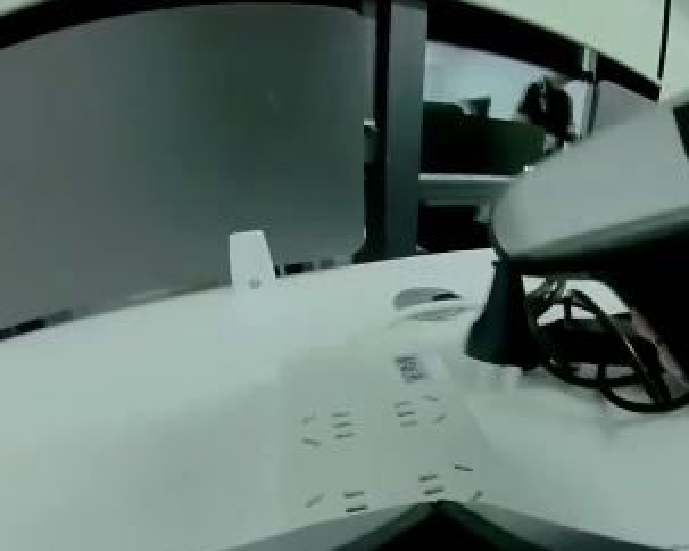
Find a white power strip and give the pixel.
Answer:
(383,431)

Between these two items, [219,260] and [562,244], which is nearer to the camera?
[562,244]

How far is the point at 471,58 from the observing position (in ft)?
2.228

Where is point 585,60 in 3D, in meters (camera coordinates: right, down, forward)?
(0.556, -0.575, 0.677)

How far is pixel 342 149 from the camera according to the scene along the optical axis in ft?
1.101

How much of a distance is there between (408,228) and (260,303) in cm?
48.5

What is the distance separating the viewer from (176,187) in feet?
1.014

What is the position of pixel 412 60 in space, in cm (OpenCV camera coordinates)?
(11.0, -41.2, 61.2)

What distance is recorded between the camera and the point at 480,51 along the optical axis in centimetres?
66.8

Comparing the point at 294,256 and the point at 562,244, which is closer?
the point at 562,244

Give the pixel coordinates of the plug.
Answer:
(501, 333)

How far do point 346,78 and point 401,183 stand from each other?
15.45 inches

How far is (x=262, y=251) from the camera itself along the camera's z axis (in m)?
0.341

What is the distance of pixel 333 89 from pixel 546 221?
0.277 m

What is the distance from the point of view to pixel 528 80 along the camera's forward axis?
725mm

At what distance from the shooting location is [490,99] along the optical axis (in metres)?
0.740

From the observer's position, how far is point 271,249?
351 millimetres

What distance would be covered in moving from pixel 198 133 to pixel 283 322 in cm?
18.1

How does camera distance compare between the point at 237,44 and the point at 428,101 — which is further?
the point at 428,101
